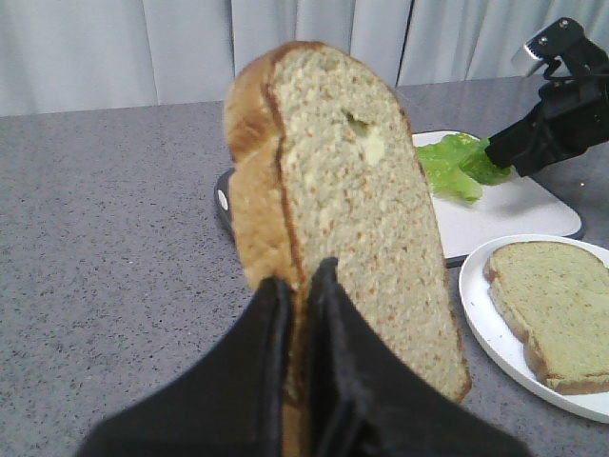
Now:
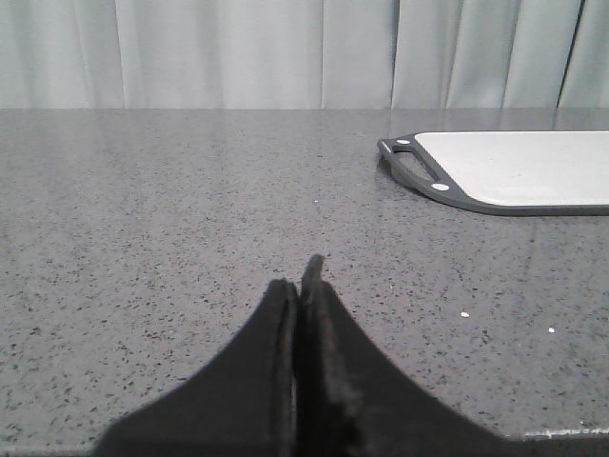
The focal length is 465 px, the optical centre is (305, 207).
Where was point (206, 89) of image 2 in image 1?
[9, 92]
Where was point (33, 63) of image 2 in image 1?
out of view
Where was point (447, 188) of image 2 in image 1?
hidden
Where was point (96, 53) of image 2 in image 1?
out of view
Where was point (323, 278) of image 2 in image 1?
hidden
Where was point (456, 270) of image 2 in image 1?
hidden
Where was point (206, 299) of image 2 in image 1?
out of view
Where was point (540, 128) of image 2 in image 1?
hidden
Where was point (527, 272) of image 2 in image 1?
hidden
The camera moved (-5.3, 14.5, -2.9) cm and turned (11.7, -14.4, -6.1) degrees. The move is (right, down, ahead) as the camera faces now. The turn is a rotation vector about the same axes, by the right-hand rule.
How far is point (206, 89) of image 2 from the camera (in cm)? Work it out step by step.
Match in image 1: (9, 92)
Lens distortion: small
With the camera's turn undone = (9, 92) rotated by (-11.7, 14.4, 6.1) degrees = (166, 176)
Parallax in y = 176 - 89 = 87 px
Pixels from centre = 176 - 207 = -31 px
Depth = (focal length * move down - pixels from centre * move ahead) / parallax = (465 * 14.5 - (-31) * (-2.9)) / 87 = (6742.5 - 89.9) / 87 = 6652.6 / 87 = 76.5 cm
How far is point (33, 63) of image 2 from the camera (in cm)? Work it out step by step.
Match in image 1: out of view, so can't triangulate
Depth: about 71.7 cm
